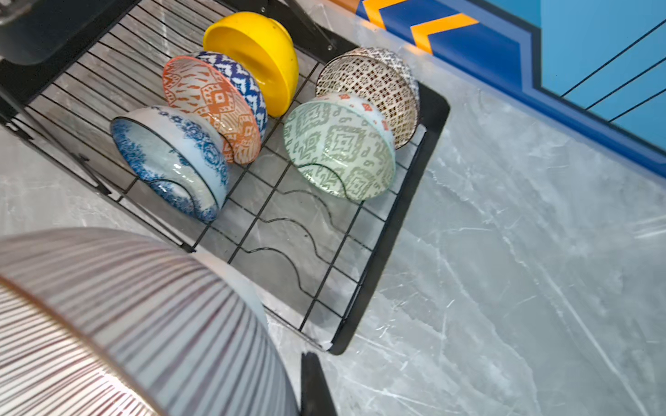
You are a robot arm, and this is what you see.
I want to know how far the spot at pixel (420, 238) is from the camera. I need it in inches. Approximately 15.1 in.
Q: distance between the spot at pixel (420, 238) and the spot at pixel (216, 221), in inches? Approximately 9.3 in.
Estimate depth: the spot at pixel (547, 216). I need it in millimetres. Approximately 437 mm.
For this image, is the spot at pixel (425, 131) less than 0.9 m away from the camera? Yes.
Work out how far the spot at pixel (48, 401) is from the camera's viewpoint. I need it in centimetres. Approximately 9.8 cm.
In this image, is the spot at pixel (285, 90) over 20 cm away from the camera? Yes.
